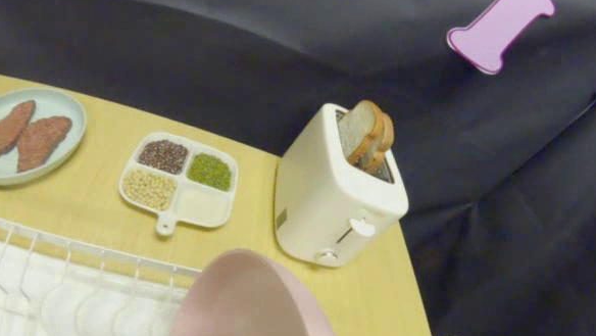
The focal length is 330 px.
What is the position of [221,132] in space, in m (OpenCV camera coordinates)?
(-0.157, -0.089, 0.667)

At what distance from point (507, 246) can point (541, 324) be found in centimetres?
26.2

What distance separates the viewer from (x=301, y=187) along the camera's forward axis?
17.24 inches

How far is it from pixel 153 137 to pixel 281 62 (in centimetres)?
26.5

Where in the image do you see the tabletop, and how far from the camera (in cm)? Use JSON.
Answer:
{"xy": [108, 164], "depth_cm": 43.5}

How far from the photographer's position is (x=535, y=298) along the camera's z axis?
1.919 ft

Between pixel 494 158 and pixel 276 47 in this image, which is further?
pixel 494 158

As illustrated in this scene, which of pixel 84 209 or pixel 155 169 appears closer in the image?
pixel 84 209

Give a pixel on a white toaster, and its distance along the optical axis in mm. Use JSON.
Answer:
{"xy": [333, 200], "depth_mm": 384}

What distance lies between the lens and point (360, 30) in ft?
1.780

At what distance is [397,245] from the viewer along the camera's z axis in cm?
64.4

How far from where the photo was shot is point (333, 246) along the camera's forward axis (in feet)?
1.417

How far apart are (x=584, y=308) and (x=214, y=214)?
808mm

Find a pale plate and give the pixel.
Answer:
(21, 136)

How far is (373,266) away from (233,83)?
46.7cm

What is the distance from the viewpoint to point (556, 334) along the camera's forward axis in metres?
0.486

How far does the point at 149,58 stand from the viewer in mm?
524

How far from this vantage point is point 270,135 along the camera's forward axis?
2.246ft

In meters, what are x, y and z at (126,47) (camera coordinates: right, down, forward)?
(-0.313, -0.267, 0.495)

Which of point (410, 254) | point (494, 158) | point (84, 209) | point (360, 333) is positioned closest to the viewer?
point (84, 209)
